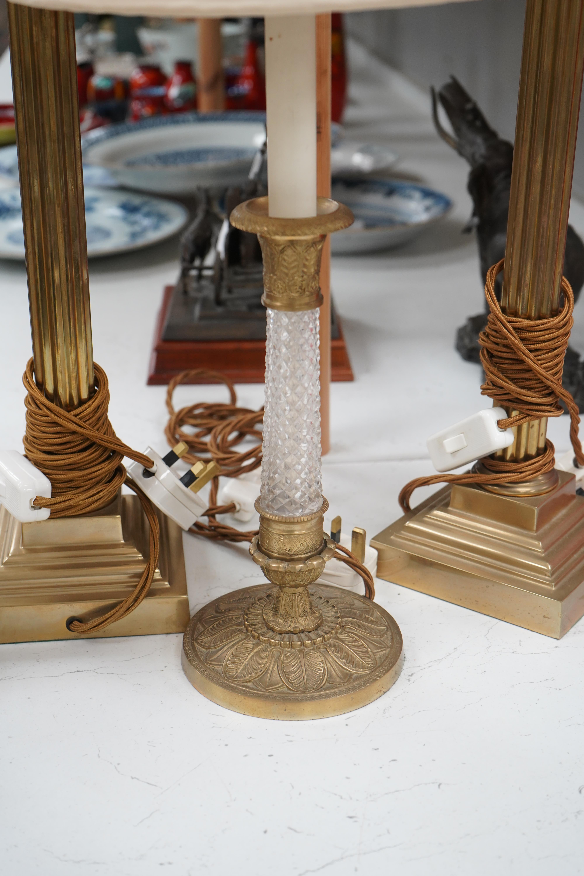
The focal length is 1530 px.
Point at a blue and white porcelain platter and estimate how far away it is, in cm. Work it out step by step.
Location: (181, 151)
Endpoints: (84, 157), (365, 159)
Span in the image = sqrt((365 - 84)^2 + (159 - 157)^2) = 281 px
Physical span: about 35.0 cm
Depth = focal length * physical span / span in the image = 1530 * 35.0 / 281 = 190.6 cm
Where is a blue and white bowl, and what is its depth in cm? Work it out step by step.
Location: (384, 213)
Endpoints: (331, 235), (451, 200)
Span in the image = sqrt((451 - 331)^2 + (235 - 200)^2) = 125 px
Physical span: about 14.0 cm
Depth = focal length * physical span / span in the image = 1530 * 14.0 / 125 = 171.4 cm
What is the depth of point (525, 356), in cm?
105.3
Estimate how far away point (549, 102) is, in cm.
102.0
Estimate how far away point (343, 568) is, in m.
1.095
